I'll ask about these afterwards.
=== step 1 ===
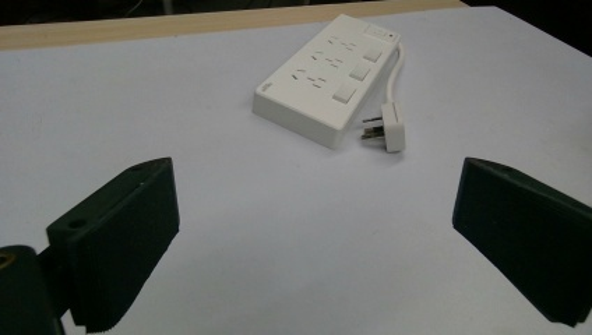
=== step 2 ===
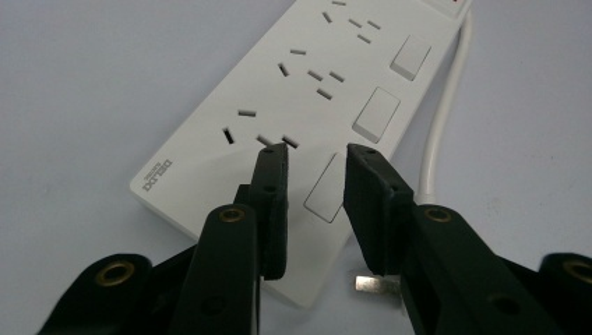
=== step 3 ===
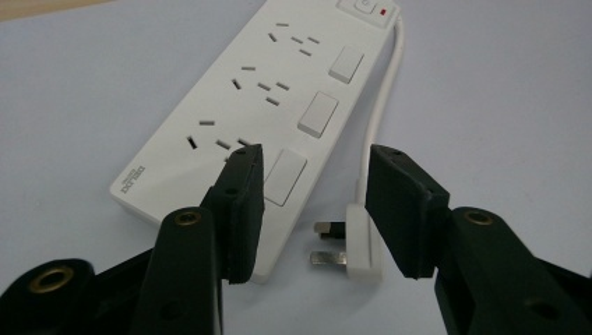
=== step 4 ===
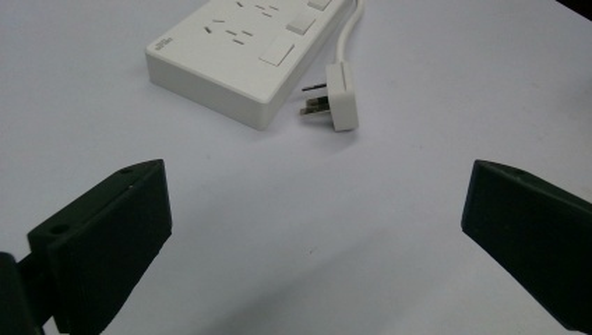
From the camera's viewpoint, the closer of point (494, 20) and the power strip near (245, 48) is the power strip near (245, 48).
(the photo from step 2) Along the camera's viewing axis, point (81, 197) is 13.7 centimetres out.
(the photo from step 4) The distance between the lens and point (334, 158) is 18.8 centimetres.
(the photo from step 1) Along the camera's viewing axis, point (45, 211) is 19.7 centimetres out.
